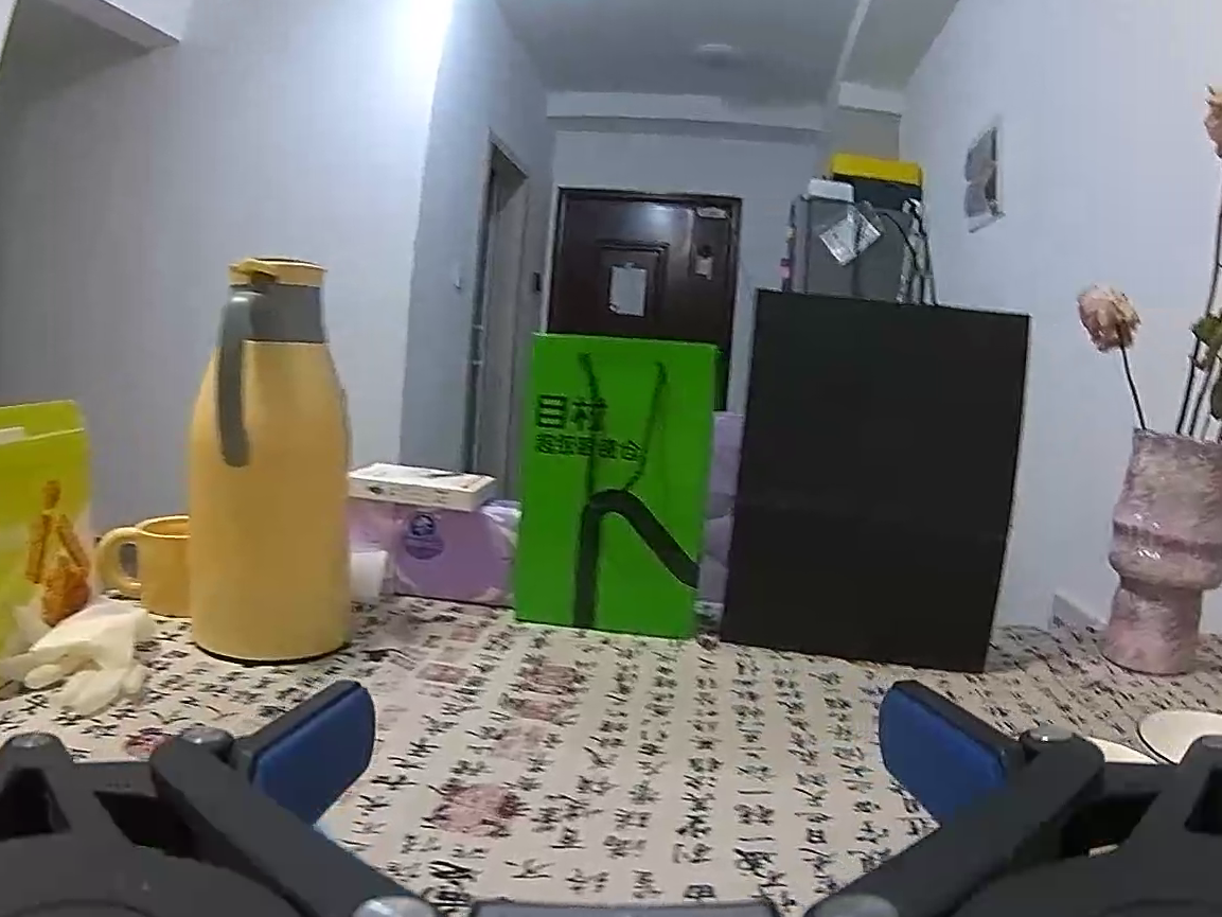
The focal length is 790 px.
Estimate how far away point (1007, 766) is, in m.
0.10
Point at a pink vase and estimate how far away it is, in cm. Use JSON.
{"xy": [1171, 540], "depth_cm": 66.3}
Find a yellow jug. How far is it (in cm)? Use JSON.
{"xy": [270, 430], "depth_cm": 56.8}
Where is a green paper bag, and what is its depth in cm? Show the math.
Position in the image: (618, 411)
Endpoints: (523, 476), (706, 492)
Size in the image = sqrt((706 - 523)**2 + (492 - 476)**2) = 184 px
Actual size ~ 17.7 cm
Distance from the camera = focal length * actual size / size in the image = 790 * 17.7 / 184 = 76.0 cm
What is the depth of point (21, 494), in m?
0.48
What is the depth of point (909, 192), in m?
3.27
